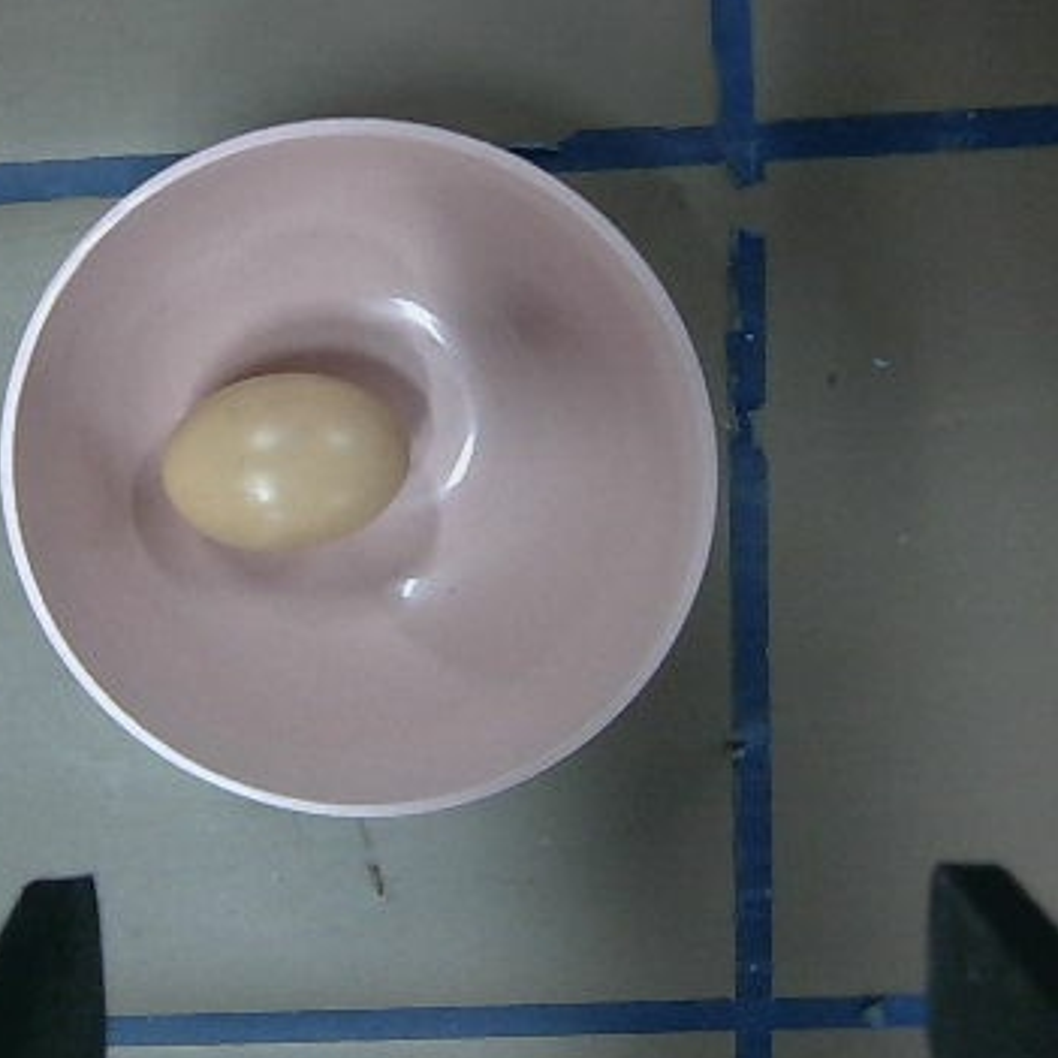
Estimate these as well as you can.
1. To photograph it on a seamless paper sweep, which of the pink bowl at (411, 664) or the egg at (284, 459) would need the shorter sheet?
the egg
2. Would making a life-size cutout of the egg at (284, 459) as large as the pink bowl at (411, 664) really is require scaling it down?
no
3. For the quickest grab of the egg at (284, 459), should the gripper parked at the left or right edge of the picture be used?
left
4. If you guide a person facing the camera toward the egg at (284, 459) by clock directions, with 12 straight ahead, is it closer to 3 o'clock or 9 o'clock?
3 o'clock
